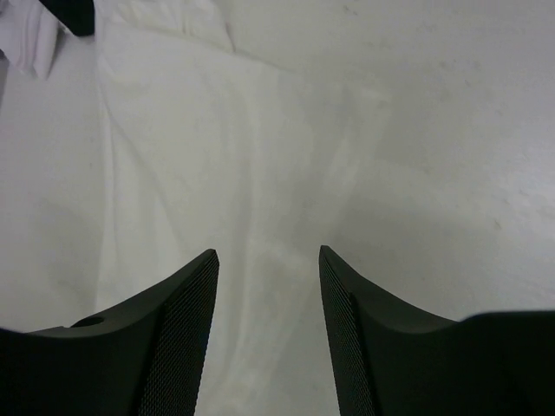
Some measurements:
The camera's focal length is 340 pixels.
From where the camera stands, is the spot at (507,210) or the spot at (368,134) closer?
spot at (507,210)
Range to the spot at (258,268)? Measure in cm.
22.3
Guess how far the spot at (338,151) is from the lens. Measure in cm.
19.9
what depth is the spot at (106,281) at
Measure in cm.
29.8
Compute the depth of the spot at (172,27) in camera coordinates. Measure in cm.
26.9
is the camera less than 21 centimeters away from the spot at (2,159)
no
